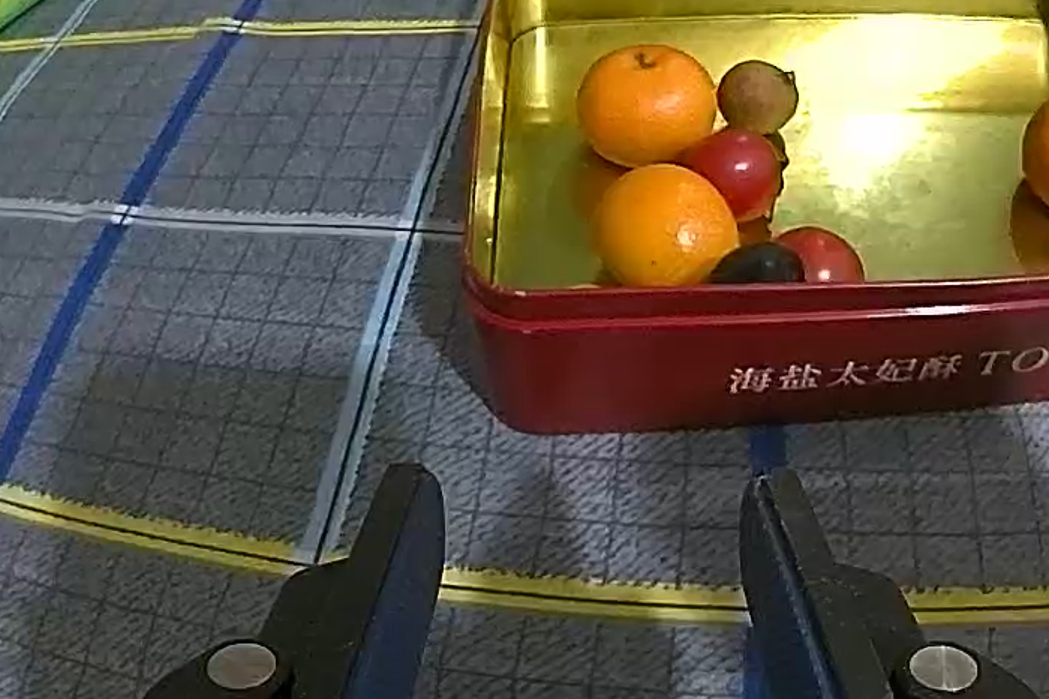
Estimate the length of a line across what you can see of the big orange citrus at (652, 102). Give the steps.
Actual size ≈ 4.2 cm
Endpoints: (577, 114), (715, 94)
Apparent size = √((715 - 577)² + (114 - 94)²) = 139 px
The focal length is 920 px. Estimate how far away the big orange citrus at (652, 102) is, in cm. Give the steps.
Depth = focal length · actual size / apparent size = 920 · 4.2 / 139 = 27.8 cm
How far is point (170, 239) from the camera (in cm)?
28.1
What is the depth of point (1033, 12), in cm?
33.7
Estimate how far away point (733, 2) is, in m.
0.337
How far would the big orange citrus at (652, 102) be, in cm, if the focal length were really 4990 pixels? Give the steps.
Depth = focal length · actual size / apparent size = 4990 · 4.2 / 139 = 150.8 cm
